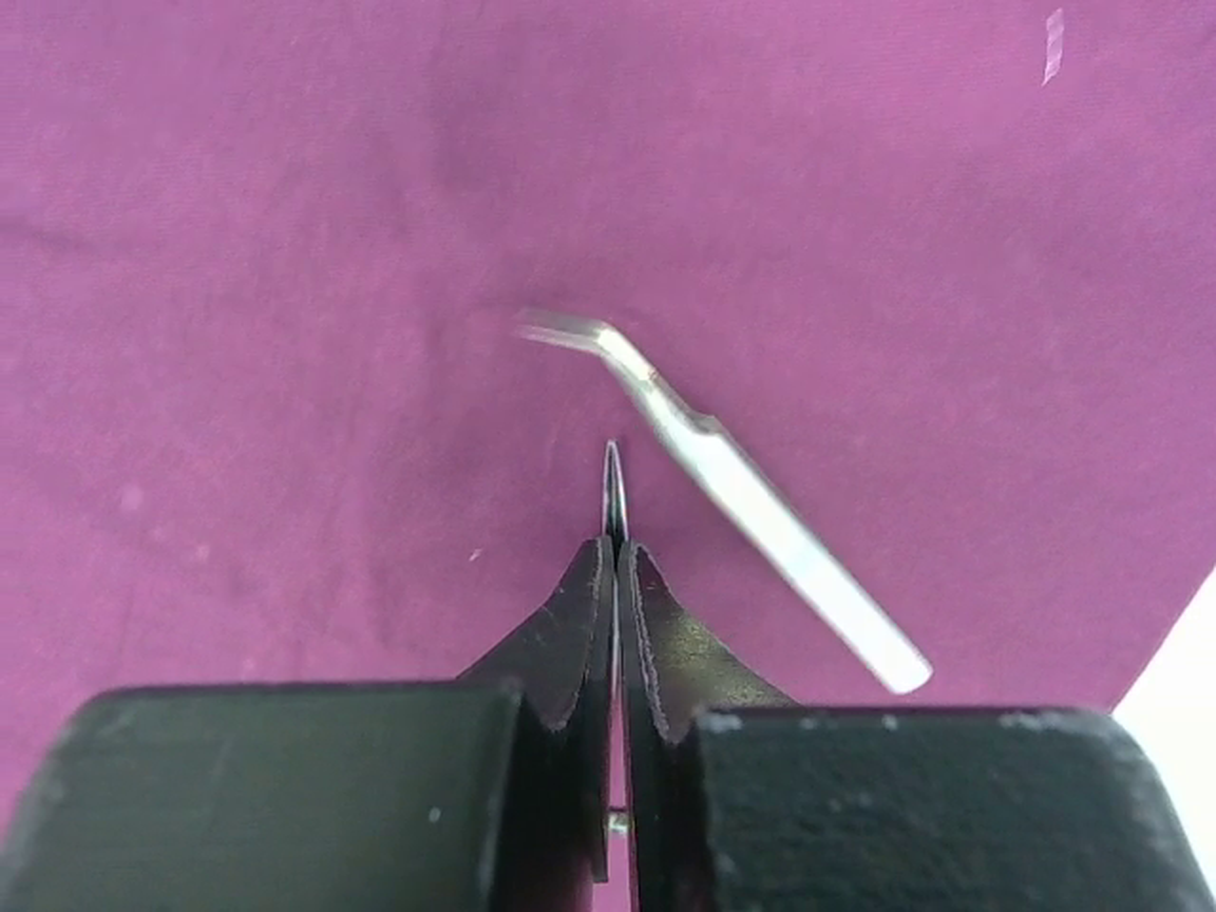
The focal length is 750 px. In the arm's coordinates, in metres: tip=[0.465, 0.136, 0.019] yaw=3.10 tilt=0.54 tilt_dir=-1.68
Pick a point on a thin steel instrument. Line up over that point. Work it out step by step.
Thin steel instrument: pixel (612, 485)
Going straight down, the gripper lands at: (615, 549)
Error right in the picture ≈ -0.001 m
Error up in the picture ≈ 0.015 m
Picture right, in the arm's axes = (cos(yaw), sin(yaw)) = (cos(3.10), sin(3.10)) = (-0.999, 0.042)
Picture up, in the arm's axes = (-sin(yaw), cos(yaw)) = (-0.042, -0.999)
Move = error right × picture right + error up × picture up = -0.001 × (-0.999, 0.042) + 0.015 × (-0.042, -0.999) = (0.000, -0.015) m
Goal = tip + move = (0.465, 0.136) + (0.000, -0.015) = (0.465, 0.121) m
Distance to move = √(0.000² + (-0.015)²) = 0.015 m
Lined up before moving (within 0.02 m)? 0.015 < 0.02, so yes
